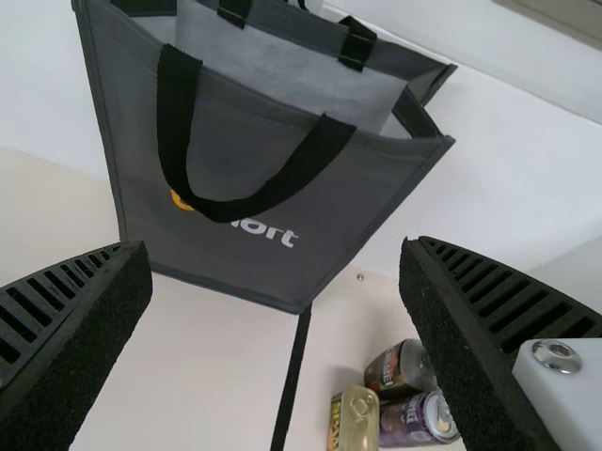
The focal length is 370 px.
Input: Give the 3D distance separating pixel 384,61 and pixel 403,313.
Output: 45.6 cm
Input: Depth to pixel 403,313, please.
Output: 65.9 cm
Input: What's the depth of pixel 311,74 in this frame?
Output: 36.5 cm
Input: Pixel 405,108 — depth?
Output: 31.9 cm
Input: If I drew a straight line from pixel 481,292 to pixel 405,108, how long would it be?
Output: 26.5 cm
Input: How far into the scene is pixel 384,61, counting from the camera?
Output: 34.2 cm
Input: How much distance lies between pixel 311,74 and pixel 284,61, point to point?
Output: 2.9 cm
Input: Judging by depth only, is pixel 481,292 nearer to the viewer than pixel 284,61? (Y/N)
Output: Y
